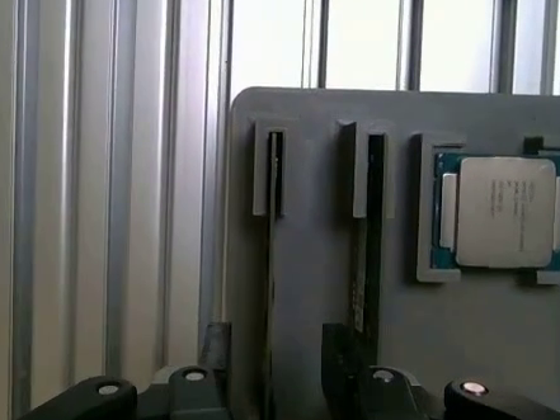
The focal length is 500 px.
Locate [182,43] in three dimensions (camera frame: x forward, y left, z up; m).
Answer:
(0.203, 0.041, 0.070)

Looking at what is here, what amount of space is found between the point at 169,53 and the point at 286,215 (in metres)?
0.08

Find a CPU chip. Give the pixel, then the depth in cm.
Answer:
(502,211), 19.6 cm

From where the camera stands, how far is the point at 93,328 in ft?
0.68

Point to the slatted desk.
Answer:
[26, 196]

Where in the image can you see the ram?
[273, 259]

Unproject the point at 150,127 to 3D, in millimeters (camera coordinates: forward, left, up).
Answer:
(205, 54, 35)

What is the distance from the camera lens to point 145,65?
203mm

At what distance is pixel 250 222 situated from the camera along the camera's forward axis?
205 millimetres

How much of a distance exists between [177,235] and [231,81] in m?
0.07

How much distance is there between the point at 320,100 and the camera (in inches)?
7.95

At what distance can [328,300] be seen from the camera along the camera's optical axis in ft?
0.68

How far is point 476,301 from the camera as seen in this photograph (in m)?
0.21

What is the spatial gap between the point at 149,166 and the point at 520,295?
16.2cm

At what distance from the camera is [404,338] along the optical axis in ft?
0.69

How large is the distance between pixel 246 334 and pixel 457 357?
8.7cm

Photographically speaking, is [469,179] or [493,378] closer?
[469,179]

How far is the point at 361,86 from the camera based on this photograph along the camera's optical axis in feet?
0.69

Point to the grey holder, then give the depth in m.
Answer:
(318, 170), 0.203 m
